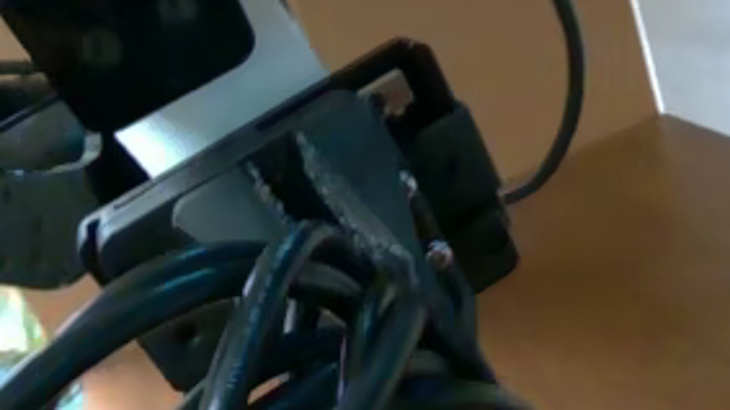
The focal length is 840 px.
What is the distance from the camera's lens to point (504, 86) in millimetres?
1052

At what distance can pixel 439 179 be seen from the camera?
0.227m

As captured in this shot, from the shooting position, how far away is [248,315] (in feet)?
0.378

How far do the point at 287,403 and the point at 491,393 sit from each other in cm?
4.2

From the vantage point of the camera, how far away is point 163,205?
0.654 ft

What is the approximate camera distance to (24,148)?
0.301 metres

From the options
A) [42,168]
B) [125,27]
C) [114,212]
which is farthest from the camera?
[42,168]

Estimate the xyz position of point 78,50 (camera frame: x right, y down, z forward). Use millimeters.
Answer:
(-58, -32, 179)

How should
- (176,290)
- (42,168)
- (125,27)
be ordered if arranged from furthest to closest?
(42,168) > (125,27) > (176,290)

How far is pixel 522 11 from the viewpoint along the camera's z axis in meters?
1.032

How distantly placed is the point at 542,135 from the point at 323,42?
0.311 metres

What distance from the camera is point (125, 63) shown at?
18.6 centimetres

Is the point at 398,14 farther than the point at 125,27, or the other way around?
the point at 398,14

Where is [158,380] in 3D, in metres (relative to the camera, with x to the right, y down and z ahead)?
(-0.222, 0.192, 0.938)

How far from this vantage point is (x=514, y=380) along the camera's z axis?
2.302 ft

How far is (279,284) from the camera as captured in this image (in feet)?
0.390

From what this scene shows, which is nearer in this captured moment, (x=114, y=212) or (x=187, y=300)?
(x=187, y=300)

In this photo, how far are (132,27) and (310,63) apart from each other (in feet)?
0.158

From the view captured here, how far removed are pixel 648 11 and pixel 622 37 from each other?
1.88 inches

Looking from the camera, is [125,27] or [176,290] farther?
[125,27]

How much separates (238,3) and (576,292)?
0.656 metres

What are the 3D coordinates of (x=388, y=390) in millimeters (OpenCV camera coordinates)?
(4, 27, 123)

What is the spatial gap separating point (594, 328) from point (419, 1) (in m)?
0.465
